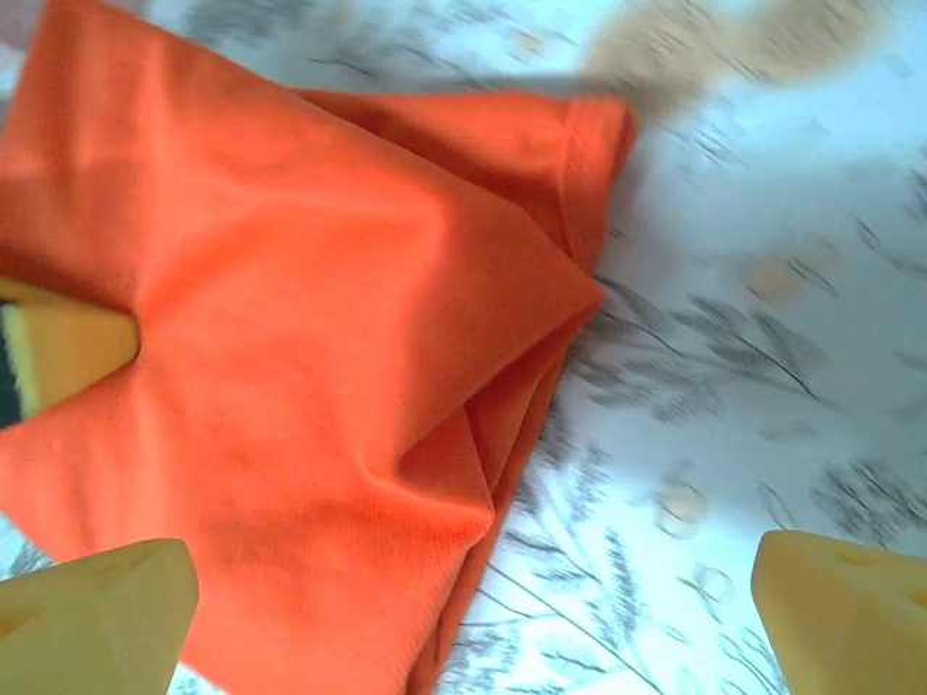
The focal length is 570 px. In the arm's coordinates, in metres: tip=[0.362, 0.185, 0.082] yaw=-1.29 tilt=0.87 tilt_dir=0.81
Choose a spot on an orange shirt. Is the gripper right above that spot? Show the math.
Orange shirt: pixel (306, 361)
Where the gripper would land: (604, 540)
Offset right in the picture ≈ -0.068 m
Offset up in the picture ≈ 0.050 m
Picture right, in the arm's axes = (cos(yaw), sin(yaw)) = (cos(-1.29), sin(-1.29)) = (0.277, -0.961)
Picture up, in the arm's axes = (-sin(yaw), cos(yaw)) = (0.961, 0.277)
Move = offset right * picture right + offset up * picture up = -0.068 * (0.277, -0.961) + 0.050 * (0.961, 0.277) = (0.029, 0.079) m
Target = tip + move = (0.362, 0.185) + (0.029, 0.079) = (0.391, 0.264) m
Length of the move = sqrt(0.029^2 + 0.079^2) = 0.084 m
Lined up (within 0.02 m)? 0.084 >= 0.02, so no
